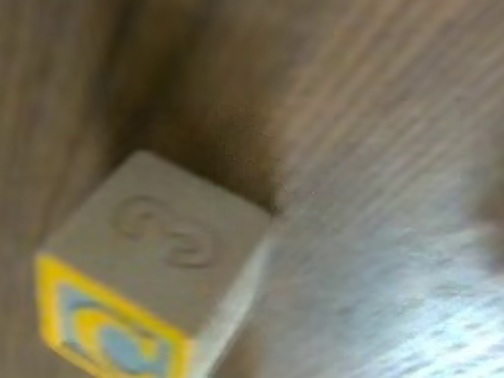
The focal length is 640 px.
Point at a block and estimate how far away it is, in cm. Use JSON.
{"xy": [153, 260], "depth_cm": 10.6}
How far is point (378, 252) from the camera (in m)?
0.108
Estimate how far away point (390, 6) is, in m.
0.081
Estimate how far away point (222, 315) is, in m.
0.106
